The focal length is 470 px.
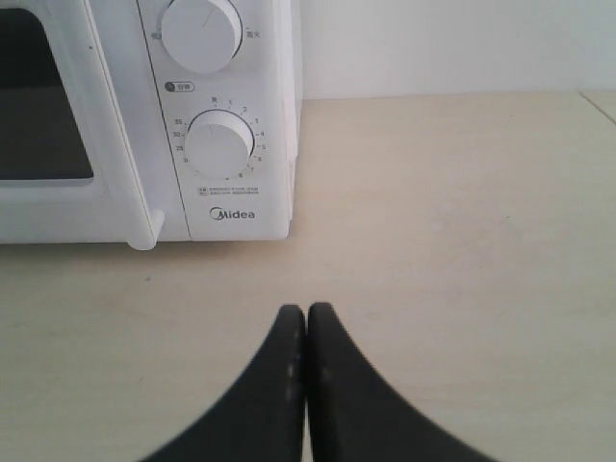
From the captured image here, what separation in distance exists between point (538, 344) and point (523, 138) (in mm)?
315

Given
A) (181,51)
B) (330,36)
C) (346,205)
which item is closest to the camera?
(181,51)

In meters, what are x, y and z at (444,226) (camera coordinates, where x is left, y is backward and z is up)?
(-0.125, -0.430, -0.015)

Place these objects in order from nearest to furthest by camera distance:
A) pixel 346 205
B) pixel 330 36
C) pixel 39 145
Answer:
pixel 39 145 → pixel 346 205 → pixel 330 36

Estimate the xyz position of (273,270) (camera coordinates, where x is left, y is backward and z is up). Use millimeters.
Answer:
(27, -388, -50)

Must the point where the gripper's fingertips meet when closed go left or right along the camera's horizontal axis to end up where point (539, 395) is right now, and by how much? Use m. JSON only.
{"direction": "right", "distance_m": 0.142}

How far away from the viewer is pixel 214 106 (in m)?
0.320

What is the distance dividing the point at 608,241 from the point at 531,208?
6.7cm

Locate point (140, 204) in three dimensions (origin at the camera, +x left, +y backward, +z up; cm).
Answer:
(11.9, -34.1, 0.4)

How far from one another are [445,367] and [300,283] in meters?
0.123

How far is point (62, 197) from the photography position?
1.179 ft

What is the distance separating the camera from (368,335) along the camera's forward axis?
0.331 metres

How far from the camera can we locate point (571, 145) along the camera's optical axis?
54.4 cm

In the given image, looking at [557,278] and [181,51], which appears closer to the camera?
[181,51]

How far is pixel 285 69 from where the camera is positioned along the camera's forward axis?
325mm

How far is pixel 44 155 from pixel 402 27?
0.464 m

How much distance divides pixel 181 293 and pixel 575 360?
0.918 feet

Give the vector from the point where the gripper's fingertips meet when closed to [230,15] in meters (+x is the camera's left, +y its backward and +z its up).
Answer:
(0.043, -0.155, 0.144)

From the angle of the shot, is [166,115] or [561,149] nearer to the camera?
[166,115]

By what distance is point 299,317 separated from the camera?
0.109 m

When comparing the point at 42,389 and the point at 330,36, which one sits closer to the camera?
the point at 42,389

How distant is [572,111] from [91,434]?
0.634 meters

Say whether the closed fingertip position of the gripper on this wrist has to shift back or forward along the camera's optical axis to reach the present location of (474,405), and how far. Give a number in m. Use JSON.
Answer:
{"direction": "forward", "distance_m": 0.166}

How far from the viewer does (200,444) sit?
2.48 inches

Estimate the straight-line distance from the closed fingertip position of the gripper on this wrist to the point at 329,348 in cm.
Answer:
2.9

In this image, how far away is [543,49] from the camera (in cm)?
63.6

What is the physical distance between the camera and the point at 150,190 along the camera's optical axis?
1.191ft
